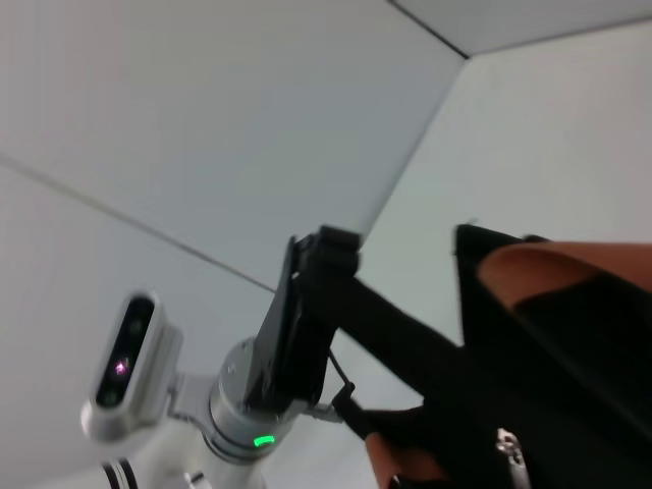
### How far is the surface at [75, 122] from where the picture was taken?
Options: 39.6 inches | 19.9 inches | 28.1 inches
28.1 inches

### Which has the larger distance to the camera, the surface at [446, 58] or the surface at [21, 59]?
Options: the surface at [21, 59] | the surface at [446, 58]
the surface at [446, 58]

### How far is the surface at [363, 201] from where the picture was taken?
Options: 64.7 inches | 33.0 inches
33.0 inches

### i need the depth for the surface at [556, 171]
Options: 41.7 inches | 21.8 inches
21.8 inches

### Report the depth value at the surface at [455, 90].
Options: 32.0 inches | 16.6 inches
32.0 inches

### In this picture, how far from the camera is the surface at [424, 166]?
Options: 64.1 inches | 30.9 inches
30.9 inches

